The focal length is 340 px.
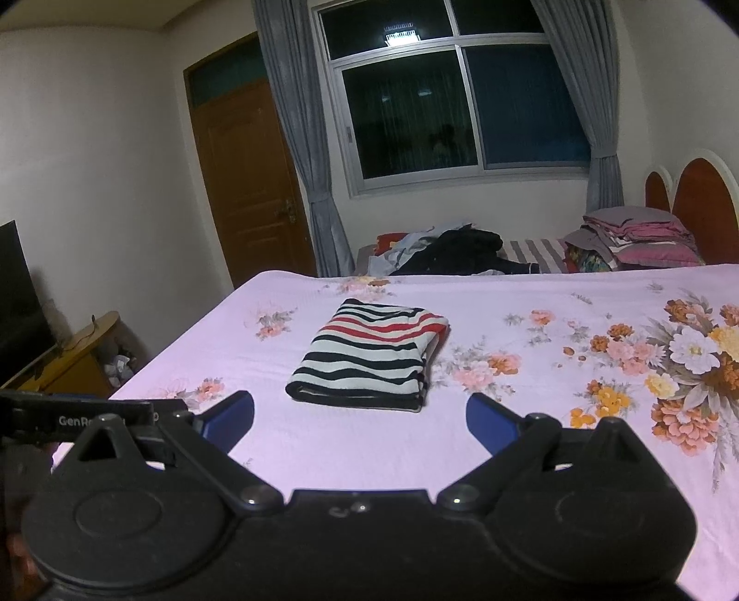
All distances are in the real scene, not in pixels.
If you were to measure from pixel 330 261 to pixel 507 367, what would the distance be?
6.263ft

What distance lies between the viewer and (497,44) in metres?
1.57

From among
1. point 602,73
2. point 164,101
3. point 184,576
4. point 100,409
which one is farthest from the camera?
point 164,101

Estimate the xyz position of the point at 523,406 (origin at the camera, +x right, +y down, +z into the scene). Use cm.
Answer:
(23.5, 13.3, 45.1)

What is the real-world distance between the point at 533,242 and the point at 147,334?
2.70 m

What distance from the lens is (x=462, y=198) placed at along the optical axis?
6.805 ft

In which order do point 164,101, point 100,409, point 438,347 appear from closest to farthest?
point 100,409
point 438,347
point 164,101

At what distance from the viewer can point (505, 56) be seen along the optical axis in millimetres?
1599

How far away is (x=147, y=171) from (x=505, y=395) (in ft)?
8.90

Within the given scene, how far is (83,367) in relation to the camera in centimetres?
131.2

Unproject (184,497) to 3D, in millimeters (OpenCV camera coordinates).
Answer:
(-32, 33, 50)

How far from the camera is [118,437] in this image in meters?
0.07

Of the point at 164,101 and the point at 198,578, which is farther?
the point at 164,101

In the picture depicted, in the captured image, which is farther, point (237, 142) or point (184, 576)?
point (237, 142)

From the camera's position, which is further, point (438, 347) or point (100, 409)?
point (438, 347)

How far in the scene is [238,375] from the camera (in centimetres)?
64.1

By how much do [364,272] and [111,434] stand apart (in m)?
1.99

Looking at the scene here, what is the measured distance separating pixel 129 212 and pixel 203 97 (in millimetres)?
1119

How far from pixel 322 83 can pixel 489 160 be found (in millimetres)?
1248

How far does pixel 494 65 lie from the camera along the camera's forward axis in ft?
5.44

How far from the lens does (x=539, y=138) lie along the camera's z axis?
1799 mm

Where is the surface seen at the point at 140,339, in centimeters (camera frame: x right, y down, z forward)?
(-156.9, 17.7, 207.2)

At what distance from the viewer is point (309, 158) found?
2.06 metres
